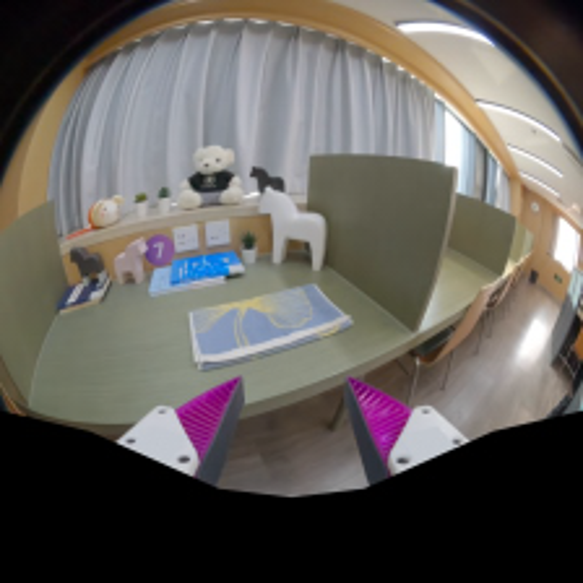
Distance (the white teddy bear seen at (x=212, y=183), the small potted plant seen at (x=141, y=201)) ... 11.9 inches
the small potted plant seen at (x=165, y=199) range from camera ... 27.9 inches
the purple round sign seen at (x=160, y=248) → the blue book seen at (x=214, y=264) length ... 8.8 inches
